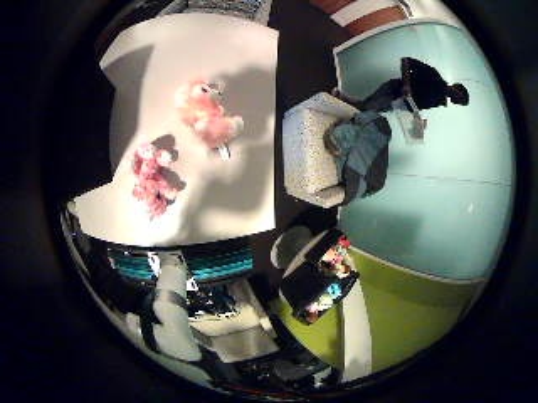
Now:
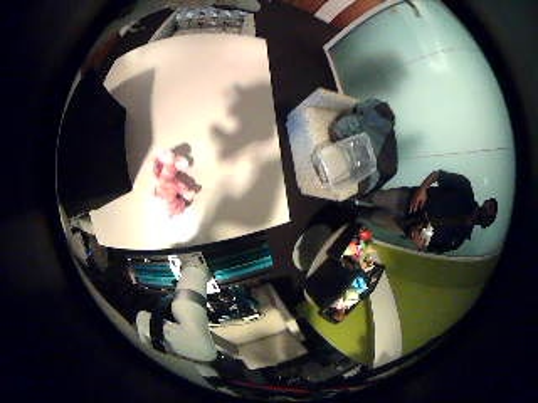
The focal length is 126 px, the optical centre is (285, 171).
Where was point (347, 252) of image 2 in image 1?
[324, 257]
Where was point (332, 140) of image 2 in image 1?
[325, 146]
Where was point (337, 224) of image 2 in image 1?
[318, 229]
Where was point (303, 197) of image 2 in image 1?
[288, 197]
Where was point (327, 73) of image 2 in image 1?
[333, 76]
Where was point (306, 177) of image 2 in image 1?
[294, 178]
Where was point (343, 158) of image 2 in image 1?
[334, 166]
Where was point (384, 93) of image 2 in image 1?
[385, 107]
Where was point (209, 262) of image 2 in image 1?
[188, 261]
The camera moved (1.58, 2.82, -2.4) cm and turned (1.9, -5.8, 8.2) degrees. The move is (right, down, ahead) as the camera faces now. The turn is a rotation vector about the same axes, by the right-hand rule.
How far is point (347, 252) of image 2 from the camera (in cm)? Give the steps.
Match in image 1: (324, 257)
Lens distortion: too large to triangulate
Estimated depth ≈ 78.2 cm
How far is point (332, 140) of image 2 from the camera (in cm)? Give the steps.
Match in image 1: (325, 146)
Lens distortion: small
With the camera's turn undone = (325, 146) rotated by (-1.9, 5.8, -8.2) degrees = (335, 143)
Disparity in x = 335 - 332 = 3 px, too small to triangulate
Estimated depth ≈ 98.6 cm
